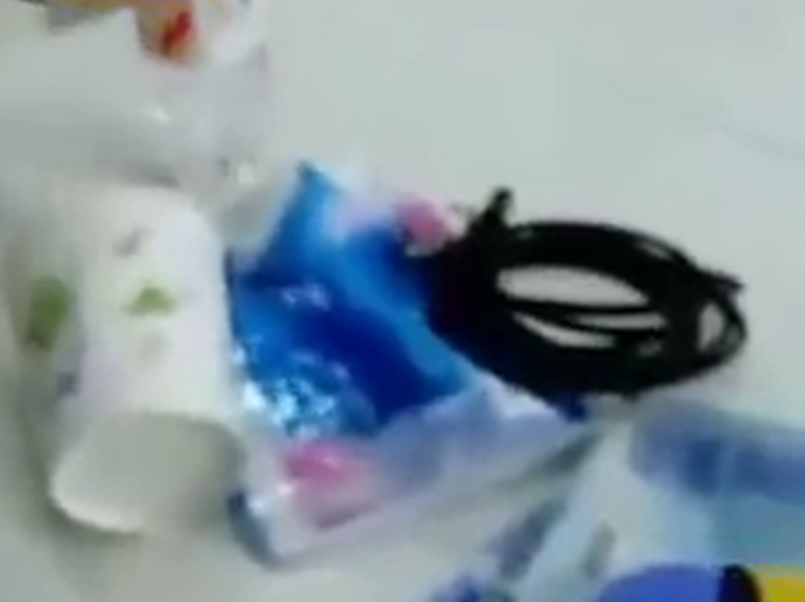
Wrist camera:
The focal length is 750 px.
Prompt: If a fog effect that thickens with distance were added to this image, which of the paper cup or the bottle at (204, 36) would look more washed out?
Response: The bottle.

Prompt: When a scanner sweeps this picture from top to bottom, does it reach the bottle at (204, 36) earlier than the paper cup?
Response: Yes.

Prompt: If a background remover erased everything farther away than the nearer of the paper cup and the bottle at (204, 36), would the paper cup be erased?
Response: No.

